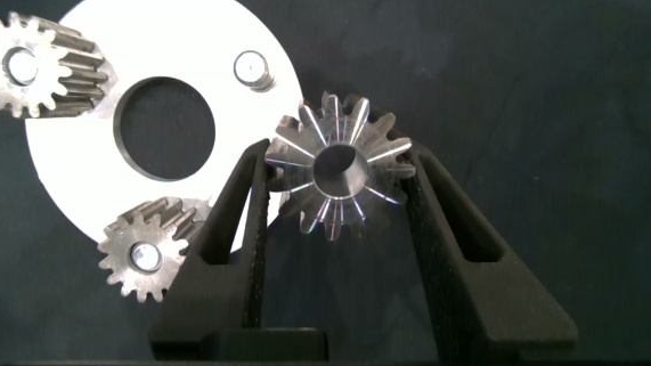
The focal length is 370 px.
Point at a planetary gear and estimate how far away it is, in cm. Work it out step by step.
Location: (151, 234)
Edges: (121, 288), (169, 198)
Span in the image = √((169 - 121)² + (288 - 198)²) = 102 px
Real span ≈ 4.4 cm
Distance = focal length · real span / span in the image = 370 · 4.4 / 102 = 16.0 cm
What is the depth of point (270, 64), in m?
0.171
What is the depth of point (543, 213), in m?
0.184
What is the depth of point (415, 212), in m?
0.104
